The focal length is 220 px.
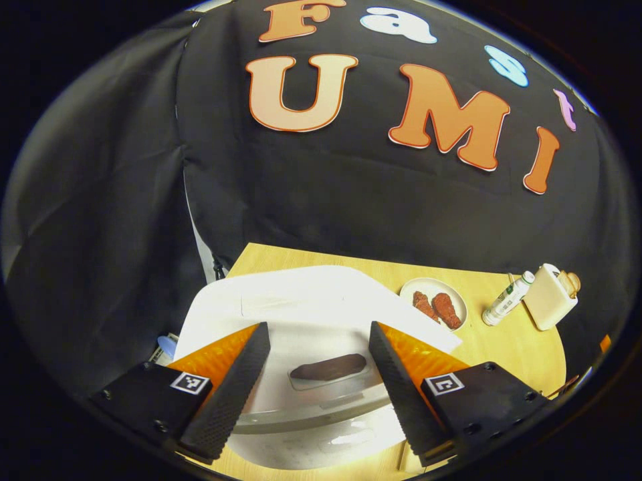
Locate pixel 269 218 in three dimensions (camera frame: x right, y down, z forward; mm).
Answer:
(-182, -90, 733)

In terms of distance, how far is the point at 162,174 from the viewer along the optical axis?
553 millimetres

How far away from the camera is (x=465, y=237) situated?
0.60m

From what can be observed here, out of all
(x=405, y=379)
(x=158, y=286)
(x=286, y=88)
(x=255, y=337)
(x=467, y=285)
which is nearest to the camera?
(x=405, y=379)

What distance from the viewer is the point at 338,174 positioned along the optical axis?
0.58 meters

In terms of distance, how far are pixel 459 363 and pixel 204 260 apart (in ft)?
3.52

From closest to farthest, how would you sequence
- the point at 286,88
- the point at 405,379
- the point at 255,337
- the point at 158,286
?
the point at 405,379 → the point at 255,337 → the point at 286,88 → the point at 158,286

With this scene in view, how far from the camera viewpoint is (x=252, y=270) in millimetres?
560

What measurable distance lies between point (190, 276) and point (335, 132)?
87.9 centimetres

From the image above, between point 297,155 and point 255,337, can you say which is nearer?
point 255,337

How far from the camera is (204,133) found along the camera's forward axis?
0.57m

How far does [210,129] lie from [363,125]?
1.628 feet

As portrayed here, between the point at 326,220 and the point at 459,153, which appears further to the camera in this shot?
the point at 326,220

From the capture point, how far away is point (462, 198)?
534mm

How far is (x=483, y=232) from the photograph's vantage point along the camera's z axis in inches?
22.69

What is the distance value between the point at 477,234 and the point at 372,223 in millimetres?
383

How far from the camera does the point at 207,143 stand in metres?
0.59

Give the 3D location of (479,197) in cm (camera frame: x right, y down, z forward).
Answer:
(48.9, -15.3, 51.6)

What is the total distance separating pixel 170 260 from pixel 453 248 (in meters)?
1.05

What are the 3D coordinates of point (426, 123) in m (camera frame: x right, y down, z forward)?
(0.281, -0.352, 0.435)

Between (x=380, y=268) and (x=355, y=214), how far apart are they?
20.2 cm

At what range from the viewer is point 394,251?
0.70 metres

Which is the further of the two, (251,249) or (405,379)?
(251,249)
